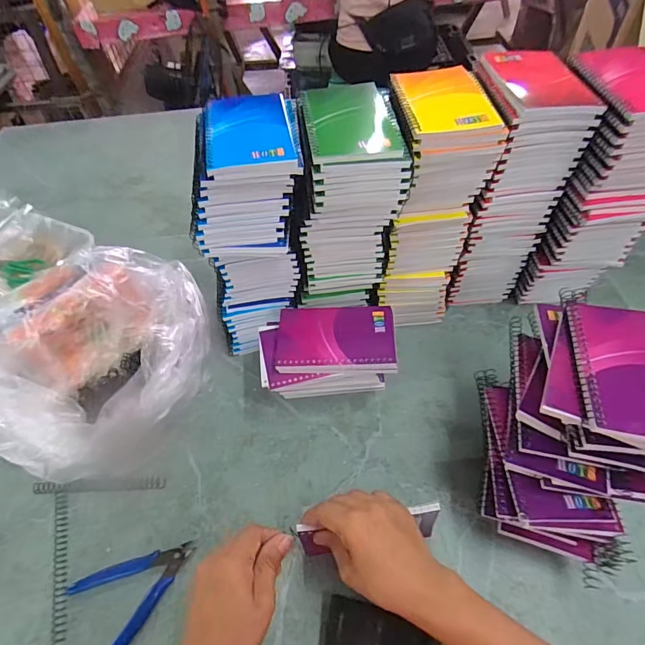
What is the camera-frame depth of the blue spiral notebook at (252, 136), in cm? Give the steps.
Opposite edges: (204, 145), (297, 145)
Actual size across the line of sight ~ 9.0 cm
Size in pixels = 297 - 204 = 93 px
Focal length ~ 420 px
Distance from the camera = focal length * actual size / size in pixels = 420 * 9.0 / 93 = 40.6 cm
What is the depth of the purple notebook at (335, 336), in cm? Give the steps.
Opposite edges: (275, 344), (396, 342)
Actual size across the line of sight ~ 13.4 cm
Size in pixels = sqrt((396 - 275)**2 + (344 - 342)**2) = 121 px
Distance from the camera = focal length * actual size / size in pixels = 420 * 13.4 / 121 = 46.5 cm
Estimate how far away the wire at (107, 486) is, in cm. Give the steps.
Opposite edges: (33, 489), (166, 483)
Actual size across the line of sight ~ 15.0 cm
Size in pixels = sqrt((166 - 33)**2 + (489 - 483)**2) = 133 px
Distance from the camera = focal length * actual size / size in pixels = 420 * 15.0 / 133 = 47.4 cm
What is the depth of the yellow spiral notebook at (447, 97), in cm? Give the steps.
Opposite edges: (391, 77), (504, 127)
Actual size across the line of sight ~ 12.2 cm
Size in pixels = sqrt((504 - 391)**2 + (127 - 77)**2) = 124 px
Distance from the camera = focal length * actual size / size in pixels = 420 * 12.2 / 124 = 41.3 cm
